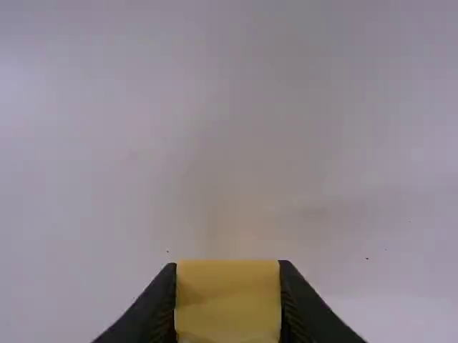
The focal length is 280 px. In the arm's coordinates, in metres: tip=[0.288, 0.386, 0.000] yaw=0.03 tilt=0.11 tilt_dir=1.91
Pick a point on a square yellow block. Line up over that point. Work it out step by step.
Square yellow block: at (227, 300)
Going straight down, the gripper lands at: (231, 277)
Offset right in the image ≈ -0.001 m
Offset up in the image ≈ 0.002 m
Image right, in the arm's axes = (cos(yaw), sin(yaw)) = (cos(0.03), sin(0.03)) = (1.000, 0.030)
Image up, in the arm's axes = (-sin(yaw), cos(yaw)) = (-0.030, 1.000)
Move = offset right · image right + offset up · image up = -0.001 · (1.000, 0.030) + 0.002 · (-0.030, 1.000) = (-0.001, 0.002) m
Target = tip + move = (0.288, 0.386) + (-0.001, 0.002) = (0.287, 0.388) m
Length of the move = √((-0.001)² + 0.002²) = 0.002 m
Lined up already (within 0.02 m)? 0.002 < 0.02, so yes
